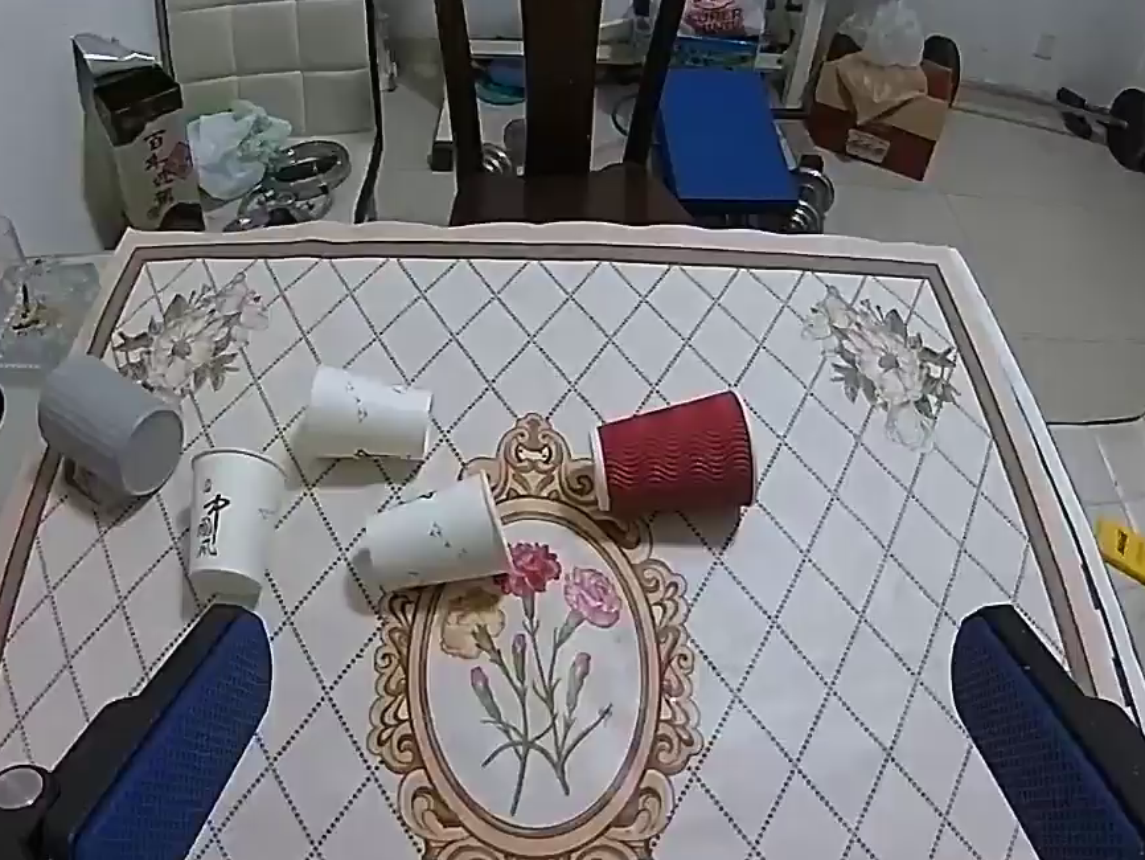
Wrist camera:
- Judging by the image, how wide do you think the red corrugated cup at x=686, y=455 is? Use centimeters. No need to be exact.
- about 7 cm
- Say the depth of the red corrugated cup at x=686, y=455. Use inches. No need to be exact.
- about 22 in
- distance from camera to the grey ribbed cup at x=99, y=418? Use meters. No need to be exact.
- about 0.51 m
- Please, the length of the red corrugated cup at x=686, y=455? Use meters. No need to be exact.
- about 0.11 m
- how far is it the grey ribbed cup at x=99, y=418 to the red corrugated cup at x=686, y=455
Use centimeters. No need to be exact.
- about 43 cm
